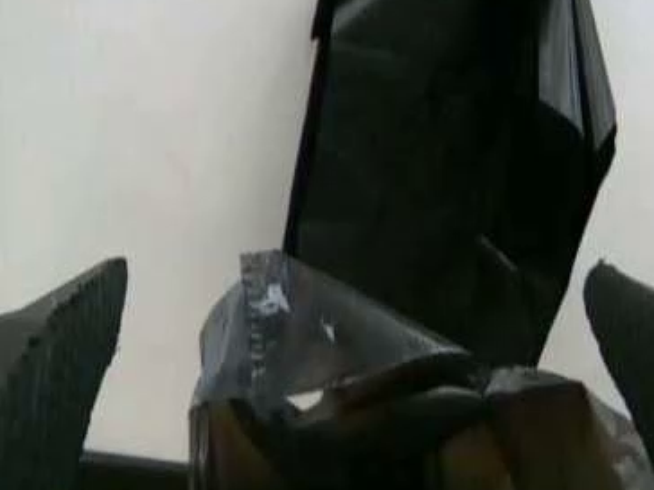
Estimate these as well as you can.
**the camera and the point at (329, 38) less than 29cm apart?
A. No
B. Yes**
A

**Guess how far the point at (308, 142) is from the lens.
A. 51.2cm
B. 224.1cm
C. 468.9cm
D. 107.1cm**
A

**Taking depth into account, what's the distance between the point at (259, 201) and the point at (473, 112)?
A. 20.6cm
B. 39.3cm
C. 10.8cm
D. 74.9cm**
A

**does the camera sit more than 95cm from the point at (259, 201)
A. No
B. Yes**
A

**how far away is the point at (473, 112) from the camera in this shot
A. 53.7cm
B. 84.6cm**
A

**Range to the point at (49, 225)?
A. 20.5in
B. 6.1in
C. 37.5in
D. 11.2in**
A

